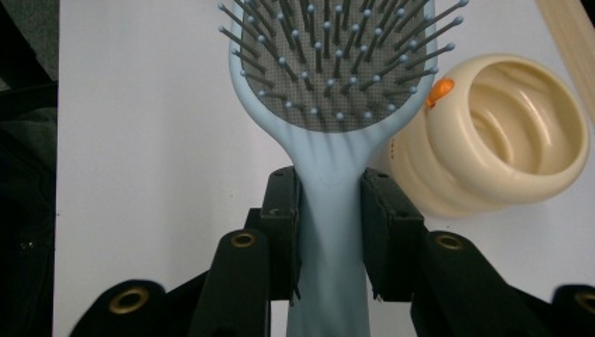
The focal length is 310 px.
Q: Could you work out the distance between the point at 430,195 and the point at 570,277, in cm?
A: It comes to 15.7 centimeters.
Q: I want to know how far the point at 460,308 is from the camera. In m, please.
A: Maybe 0.048 meters.
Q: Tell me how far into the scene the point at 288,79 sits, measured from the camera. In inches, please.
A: The point at 288,79 sits about 3.4 inches away.
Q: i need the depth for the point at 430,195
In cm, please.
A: About 23.5 centimeters.
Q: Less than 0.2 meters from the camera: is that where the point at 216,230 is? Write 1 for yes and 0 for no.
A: 0
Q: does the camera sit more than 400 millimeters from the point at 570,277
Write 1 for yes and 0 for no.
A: 0
